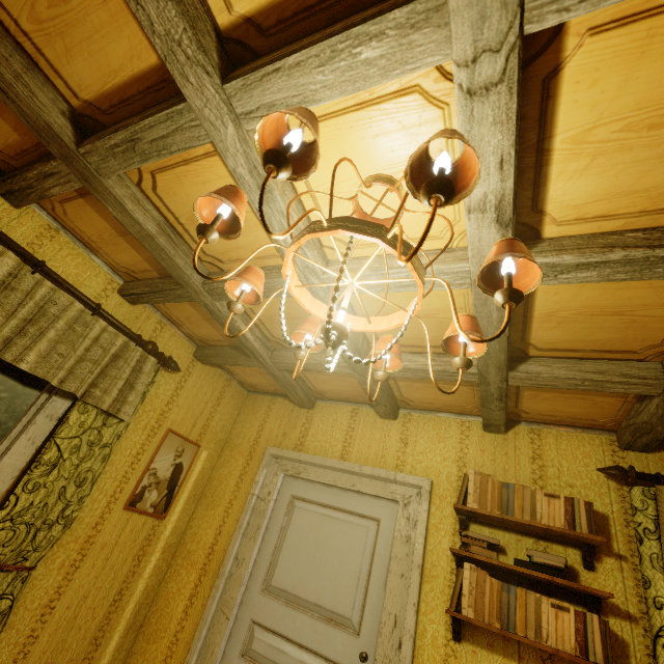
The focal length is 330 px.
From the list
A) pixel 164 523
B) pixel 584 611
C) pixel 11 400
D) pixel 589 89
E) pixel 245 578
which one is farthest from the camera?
pixel 164 523

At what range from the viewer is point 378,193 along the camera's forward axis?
1345mm

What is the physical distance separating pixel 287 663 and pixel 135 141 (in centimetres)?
315

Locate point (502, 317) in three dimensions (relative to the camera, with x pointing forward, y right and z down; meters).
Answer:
(1.54, 0.79, -0.07)

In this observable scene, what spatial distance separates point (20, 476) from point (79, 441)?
0.32m

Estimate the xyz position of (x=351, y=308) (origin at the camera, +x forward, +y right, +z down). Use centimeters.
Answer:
(200, 12, -14)

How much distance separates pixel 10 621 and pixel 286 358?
223 centimetres

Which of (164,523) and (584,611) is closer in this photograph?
(584,611)

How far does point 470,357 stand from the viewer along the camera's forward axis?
122cm

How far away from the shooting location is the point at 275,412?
345 cm

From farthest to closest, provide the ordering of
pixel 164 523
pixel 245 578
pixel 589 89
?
pixel 164 523, pixel 245 578, pixel 589 89

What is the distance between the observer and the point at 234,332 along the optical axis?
2.42 metres

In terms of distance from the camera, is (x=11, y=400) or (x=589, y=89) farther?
(x=11, y=400)

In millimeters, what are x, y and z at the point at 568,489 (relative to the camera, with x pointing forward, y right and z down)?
(2201, 1565, 1042)

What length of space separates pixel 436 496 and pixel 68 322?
9.00 ft

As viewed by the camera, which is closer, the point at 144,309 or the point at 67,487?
the point at 67,487

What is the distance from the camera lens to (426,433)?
276 cm

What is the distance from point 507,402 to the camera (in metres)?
2.38

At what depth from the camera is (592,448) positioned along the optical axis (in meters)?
2.29

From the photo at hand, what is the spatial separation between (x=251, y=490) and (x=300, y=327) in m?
2.16

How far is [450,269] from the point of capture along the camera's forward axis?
141cm

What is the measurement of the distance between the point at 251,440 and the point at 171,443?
2.49 ft

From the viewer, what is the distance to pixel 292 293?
1190 mm
